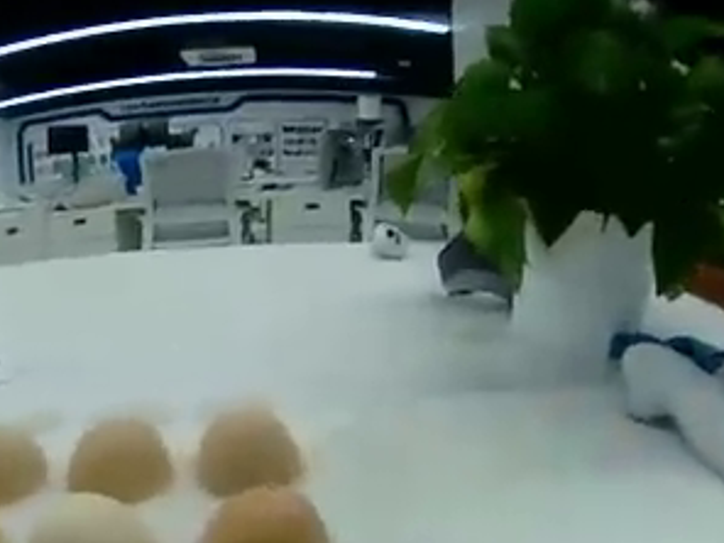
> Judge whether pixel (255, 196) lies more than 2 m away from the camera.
Yes.
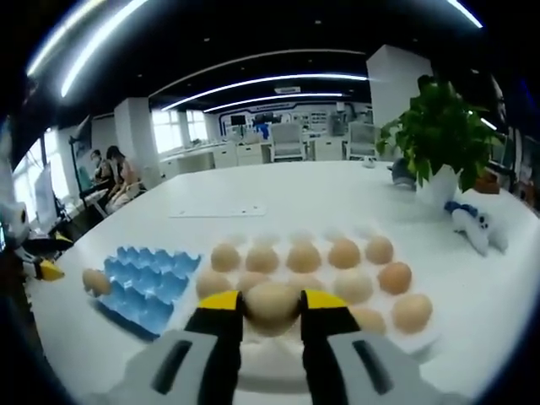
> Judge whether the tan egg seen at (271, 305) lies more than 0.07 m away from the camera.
Yes.
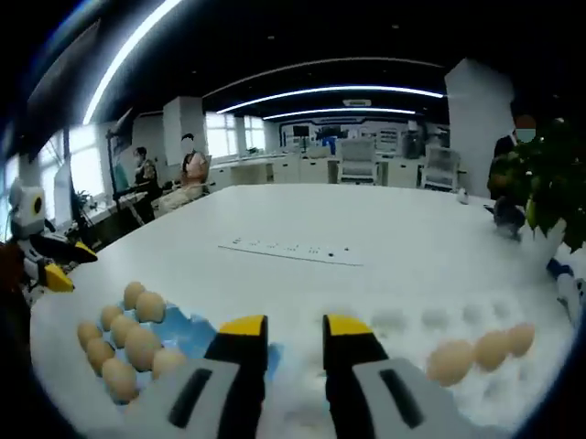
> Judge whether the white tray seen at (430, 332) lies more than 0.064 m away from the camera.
Yes.
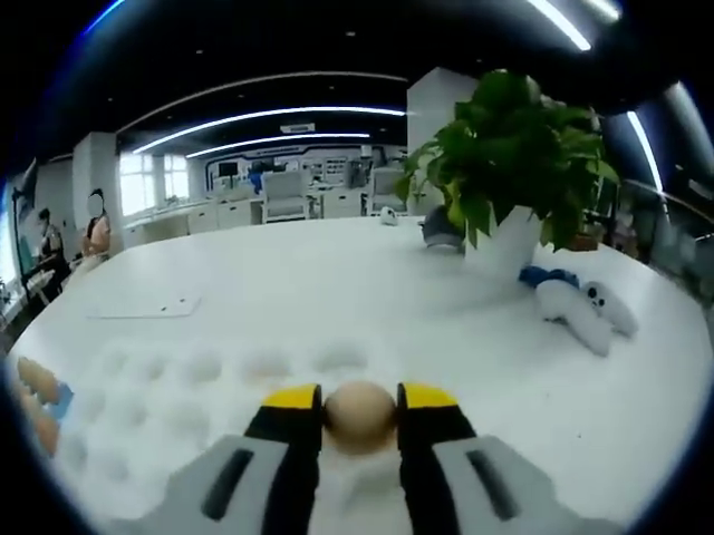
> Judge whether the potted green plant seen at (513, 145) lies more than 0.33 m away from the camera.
No.
